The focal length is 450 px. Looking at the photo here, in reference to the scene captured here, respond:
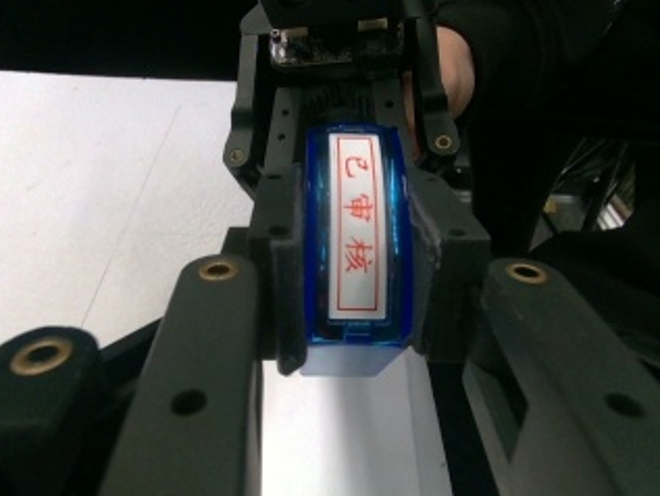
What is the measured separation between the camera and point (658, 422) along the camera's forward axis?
51 mm

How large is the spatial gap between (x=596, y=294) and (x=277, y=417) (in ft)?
0.690

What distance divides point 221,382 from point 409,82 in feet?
0.496

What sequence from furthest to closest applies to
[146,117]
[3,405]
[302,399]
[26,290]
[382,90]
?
[146,117] > [26,290] > [302,399] > [382,90] > [3,405]

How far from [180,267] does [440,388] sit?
0.178 meters

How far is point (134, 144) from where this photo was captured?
39.3cm

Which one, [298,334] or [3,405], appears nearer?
[3,405]

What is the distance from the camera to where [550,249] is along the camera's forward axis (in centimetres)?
33.6

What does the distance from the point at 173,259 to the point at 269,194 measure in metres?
0.220

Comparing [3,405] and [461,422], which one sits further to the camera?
[461,422]

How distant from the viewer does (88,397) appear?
59mm

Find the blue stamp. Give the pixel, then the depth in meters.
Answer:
(359, 249), 0.099 meters

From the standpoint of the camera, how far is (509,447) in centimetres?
7.1

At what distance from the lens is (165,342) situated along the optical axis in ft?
0.201

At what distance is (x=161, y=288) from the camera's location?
0.924 ft

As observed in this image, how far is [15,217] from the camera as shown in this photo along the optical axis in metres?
0.317

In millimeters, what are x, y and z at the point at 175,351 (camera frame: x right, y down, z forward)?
(-21, 14, 60)

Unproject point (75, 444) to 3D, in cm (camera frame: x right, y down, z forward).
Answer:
(-3.2, 2.5, 5.5)
